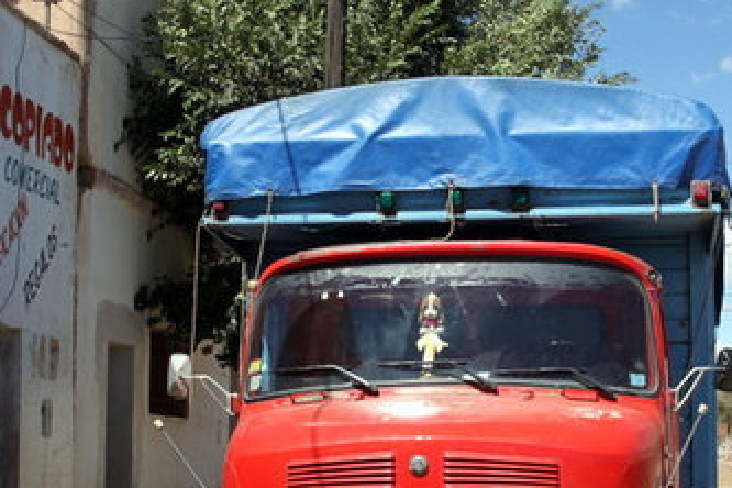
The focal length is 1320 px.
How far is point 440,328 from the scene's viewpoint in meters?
6.19

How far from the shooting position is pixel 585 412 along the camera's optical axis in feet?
18.7

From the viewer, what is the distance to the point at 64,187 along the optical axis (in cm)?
1306

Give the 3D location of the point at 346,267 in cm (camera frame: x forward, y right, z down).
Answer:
(653, -10, 11)

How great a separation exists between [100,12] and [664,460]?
9.71m

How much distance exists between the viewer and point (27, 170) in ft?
40.1

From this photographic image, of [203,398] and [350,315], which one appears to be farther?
[203,398]

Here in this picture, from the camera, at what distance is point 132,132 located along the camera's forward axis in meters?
14.7

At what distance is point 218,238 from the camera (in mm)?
8106

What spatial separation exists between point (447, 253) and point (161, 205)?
9.08 m

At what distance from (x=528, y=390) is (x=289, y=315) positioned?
1313 millimetres

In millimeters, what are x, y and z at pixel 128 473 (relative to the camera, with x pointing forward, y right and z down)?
(14642, -2597, 2525)

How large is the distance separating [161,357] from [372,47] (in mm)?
4385

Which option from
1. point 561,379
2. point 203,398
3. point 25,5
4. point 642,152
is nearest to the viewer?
point 561,379

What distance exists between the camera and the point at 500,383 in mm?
5966

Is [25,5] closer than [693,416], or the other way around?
[693,416]

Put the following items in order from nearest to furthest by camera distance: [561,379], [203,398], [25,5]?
1. [561,379]
2. [25,5]
3. [203,398]

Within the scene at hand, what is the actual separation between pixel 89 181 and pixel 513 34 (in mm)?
6415

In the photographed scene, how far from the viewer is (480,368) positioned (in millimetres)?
6063

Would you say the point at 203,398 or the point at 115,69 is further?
the point at 203,398

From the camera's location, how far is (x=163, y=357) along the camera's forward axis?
15700mm

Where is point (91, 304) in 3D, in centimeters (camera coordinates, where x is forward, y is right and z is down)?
(1350, -274, 61)

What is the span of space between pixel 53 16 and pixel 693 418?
863 centimetres
